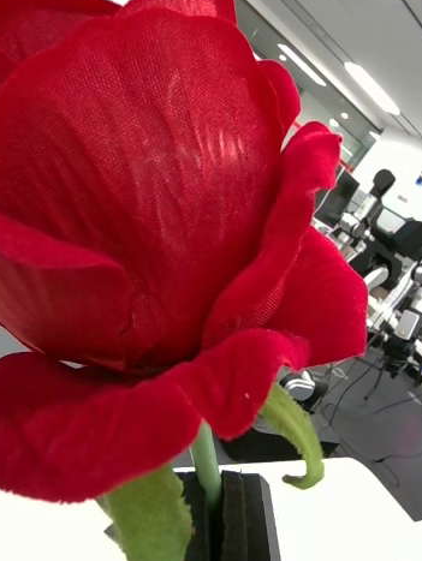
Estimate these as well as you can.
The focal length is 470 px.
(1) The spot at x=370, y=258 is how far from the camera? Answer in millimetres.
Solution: It's roughly 2254 mm from the lens.
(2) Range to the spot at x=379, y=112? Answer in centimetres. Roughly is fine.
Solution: Close to 615 cm.
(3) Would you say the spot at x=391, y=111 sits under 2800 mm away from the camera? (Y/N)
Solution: N
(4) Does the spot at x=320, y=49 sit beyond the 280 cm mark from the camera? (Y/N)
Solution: Y
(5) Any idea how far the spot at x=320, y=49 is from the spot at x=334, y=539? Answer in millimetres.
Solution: Looks like 6280 mm.
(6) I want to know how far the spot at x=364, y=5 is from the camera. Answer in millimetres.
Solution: About 4342 mm.
